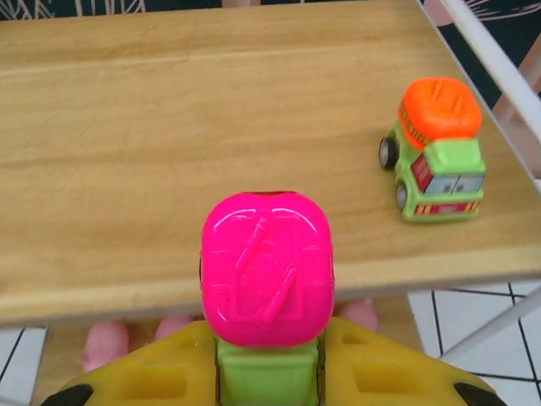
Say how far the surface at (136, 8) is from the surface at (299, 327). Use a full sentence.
The actual distance between the surface at (136, 8) and the surface at (299, 327) is close to 468 millimeters.
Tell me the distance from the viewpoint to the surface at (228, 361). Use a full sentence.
From where the picture was taken, the surface at (228, 361) is about 75 millimeters away.
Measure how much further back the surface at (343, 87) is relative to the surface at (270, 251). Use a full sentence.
The depth offset of the surface at (343, 87) relative to the surface at (270, 251) is 134 millimeters.
